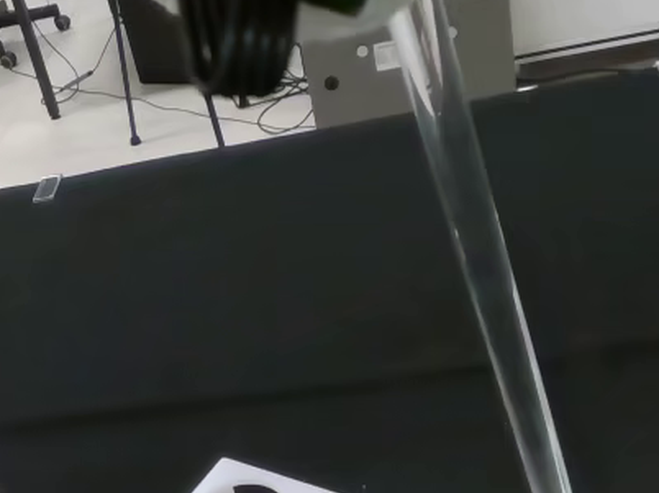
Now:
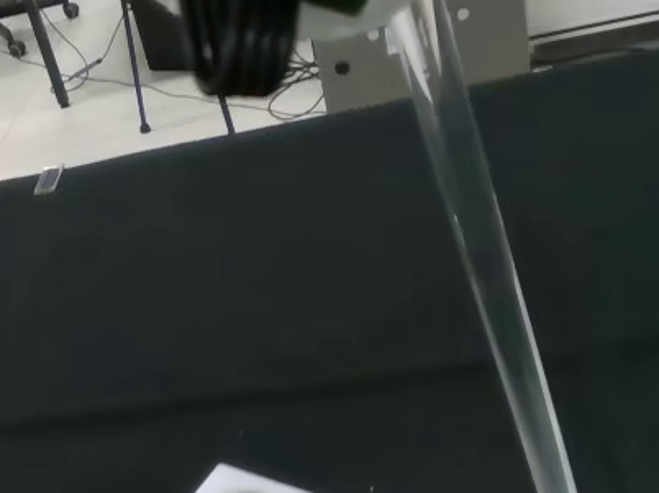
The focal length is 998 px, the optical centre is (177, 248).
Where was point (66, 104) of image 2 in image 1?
[57, 115]
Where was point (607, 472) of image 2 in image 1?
[590, 471]
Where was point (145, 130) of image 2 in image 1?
[135, 142]
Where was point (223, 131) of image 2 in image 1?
[213, 145]
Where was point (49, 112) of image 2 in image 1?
[40, 123]
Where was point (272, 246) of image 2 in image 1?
[268, 254]
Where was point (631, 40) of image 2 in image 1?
[615, 61]
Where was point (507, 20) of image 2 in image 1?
[494, 39]
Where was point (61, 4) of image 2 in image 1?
[53, 16]
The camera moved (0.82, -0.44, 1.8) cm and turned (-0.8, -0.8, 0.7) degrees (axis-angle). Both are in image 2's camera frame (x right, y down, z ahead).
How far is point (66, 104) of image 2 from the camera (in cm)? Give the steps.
Match in image 1: (57, 115)
Lens distortion: small
Corrected for the turn = (57, 115) rotated by (0.8, 0.8, -0.7) degrees = (69, 102)
Shift in x = 69 - 66 = 3 px, too small to triangulate
Estimated depth: about 321.3 cm
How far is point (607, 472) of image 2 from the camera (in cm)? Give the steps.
Match in image 1: (590, 471)
Lens distortion: small
Corrected for the turn = (590, 471) rotated by (0.8, 0.8, -0.7) degrees = (608, 453)
Shift in y = 453 - 472 = -19 px
Pixels from centre = 453 - 248 = 205 px
Depth = (focal length * move down - pixels from centre * move ahead) / shift = (998 * (-0.44) - 205 * 1.8) / (-19) = (-439.12 - 369) / (-19) = -808.12 / (-19) = 42.5 cm
